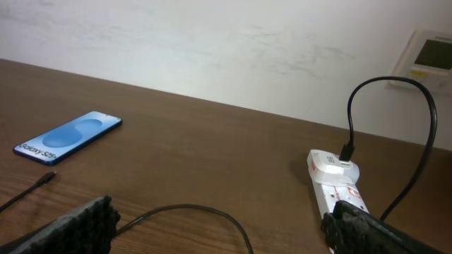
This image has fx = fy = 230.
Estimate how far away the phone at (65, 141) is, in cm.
37.0
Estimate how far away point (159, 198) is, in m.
0.31
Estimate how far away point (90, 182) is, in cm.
31.8
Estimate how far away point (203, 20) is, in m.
0.54
